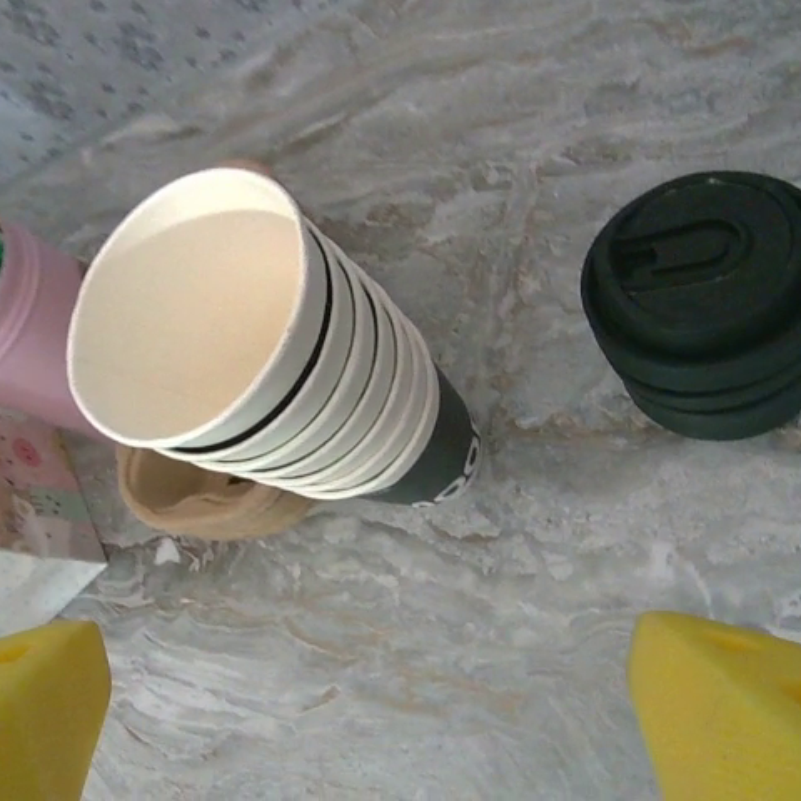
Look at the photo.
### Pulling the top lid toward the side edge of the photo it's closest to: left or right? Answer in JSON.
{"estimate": "right"}

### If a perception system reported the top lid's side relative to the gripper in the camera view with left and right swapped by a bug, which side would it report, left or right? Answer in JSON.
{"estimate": "left"}

